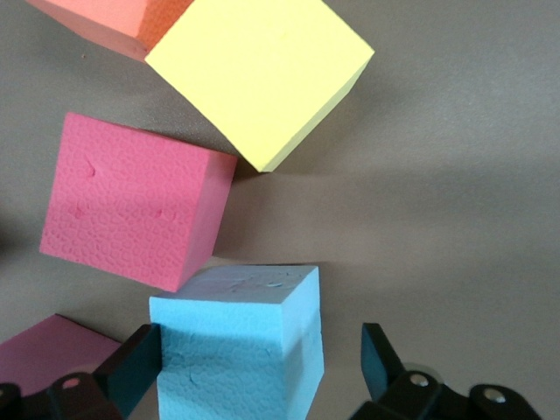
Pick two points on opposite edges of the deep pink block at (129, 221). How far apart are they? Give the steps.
Physical size ≈ 5.8 cm
Edge pixels: (115, 273), (153, 134)
Size in the image = √((153 − 115)² + (273 − 134)²) = 144 px
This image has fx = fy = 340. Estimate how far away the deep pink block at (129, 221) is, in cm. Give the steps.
Depth = focal length × physical size ÷ size in the image = 340 × 5.8 ÷ 144 = 13.7 cm
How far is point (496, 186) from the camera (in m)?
0.183
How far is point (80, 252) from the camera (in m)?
0.136
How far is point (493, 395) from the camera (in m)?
0.094
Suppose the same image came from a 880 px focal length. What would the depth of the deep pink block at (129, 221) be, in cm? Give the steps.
Depth = focal length × physical size ÷ size in the image = 880 × 5.8 ÷ 144 = 35.4 cm
